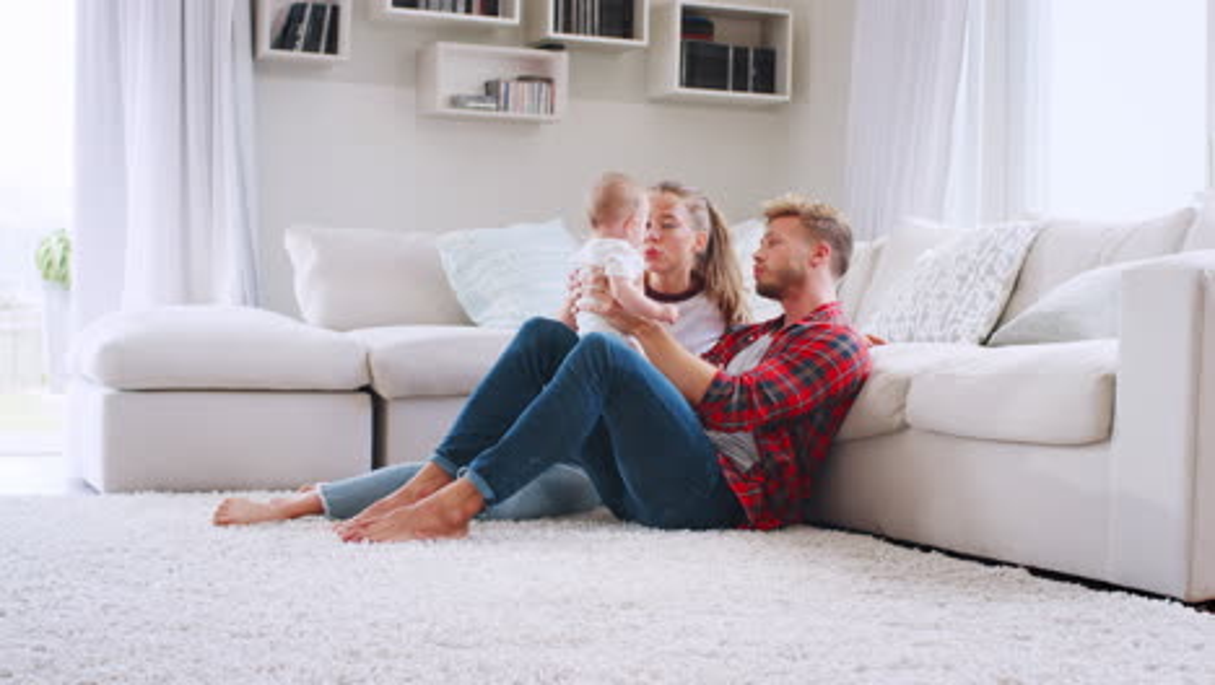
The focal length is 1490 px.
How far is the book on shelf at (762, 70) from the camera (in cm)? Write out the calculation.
Opposite edges: (764, 46), (763, 93)
Actual span ≈ 19.2 cm
Span in pixels = √((764 − 763)² + (93 − 46)²) = 47 px
Distance from the camera = focal length × actual span ÷ span in pixels = 1490 × 19.2 ÷ 47 = 608.7 cm
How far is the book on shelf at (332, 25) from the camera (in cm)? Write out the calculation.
Opposite edges: (335, 3), (330, 54)
Actual span ≈ 18.5 cm
Span in pixels = √((335 − 330)² + (54 − 3)²) = 51 px
Distance from the camera = focal length × actual span ÷ span in pixels = 1490 × 18.5 ÷ 51 = 540.5 cm
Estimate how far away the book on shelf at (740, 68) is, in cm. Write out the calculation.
Opposite edges: (740, 45), (740, 92)
Actual span ≈ 18.8 cm
Span in pixels = 92 − 45 = 47 px
Distance from the camera = focal length × actual span ÷ span in pixels = 1490 × 18.8 ÷ 47 = 596.0 cm
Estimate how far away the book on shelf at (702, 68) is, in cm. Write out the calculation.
Opposite edges: (705, 41), (705, 89)
Actual span ≈ 19.3 cm
Span in pixels = 89 − 41 = 48 px
Distance from the camera = focal length × actual span ÷ span in pixels = 1490 × 19.3 ÷ 48 = 599.1 cm
